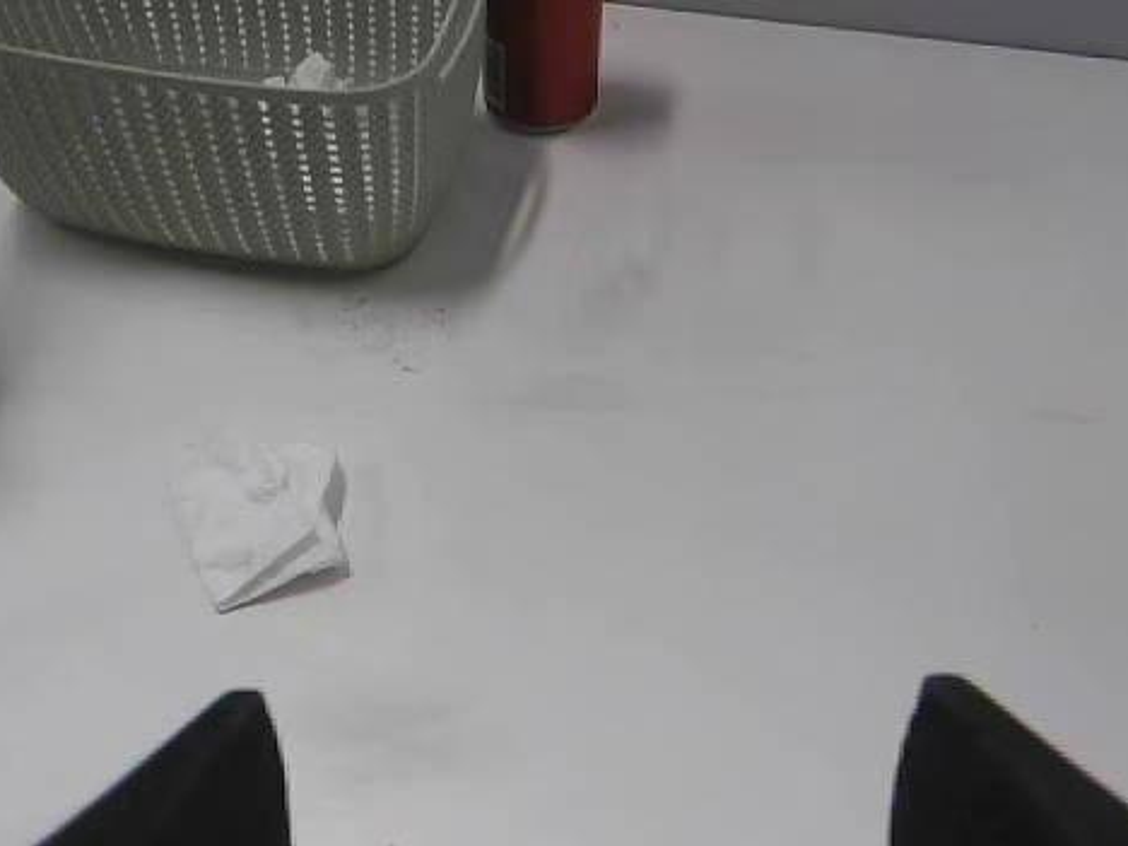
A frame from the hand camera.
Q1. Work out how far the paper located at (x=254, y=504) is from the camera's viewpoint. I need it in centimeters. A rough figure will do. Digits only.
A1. 40

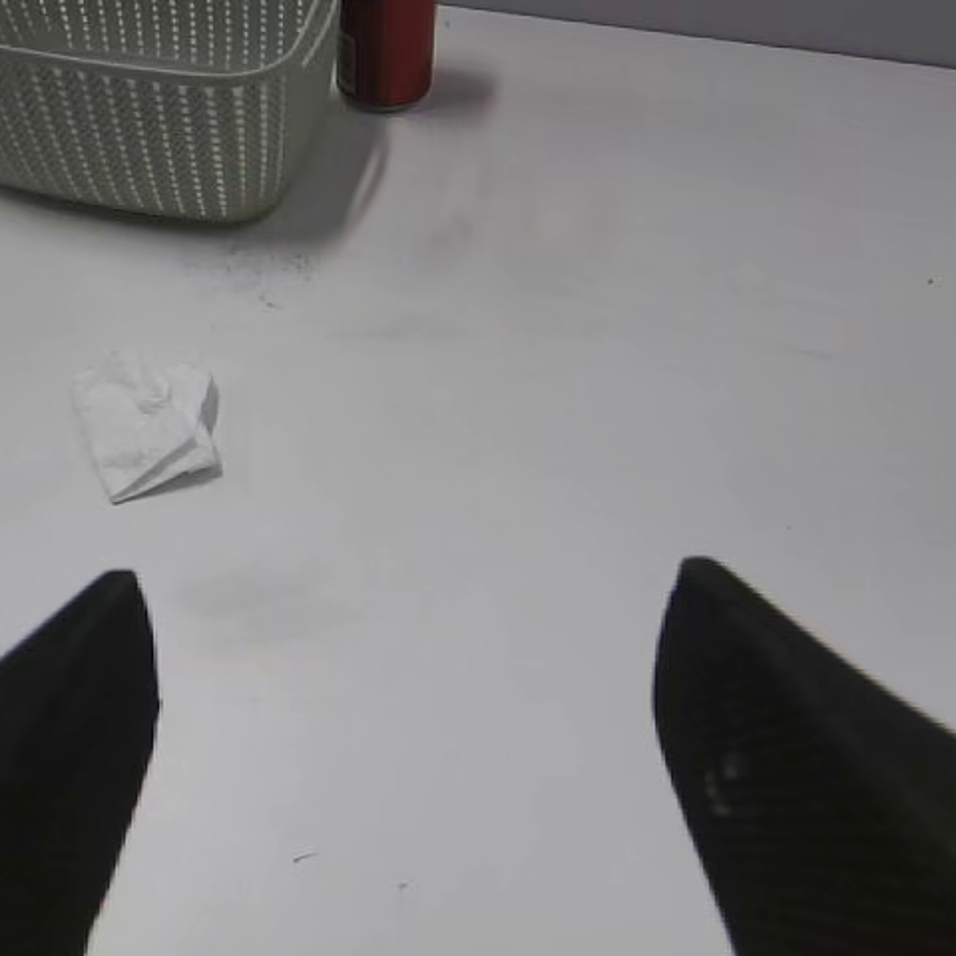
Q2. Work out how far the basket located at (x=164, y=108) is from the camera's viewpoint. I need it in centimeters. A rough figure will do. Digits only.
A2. 41

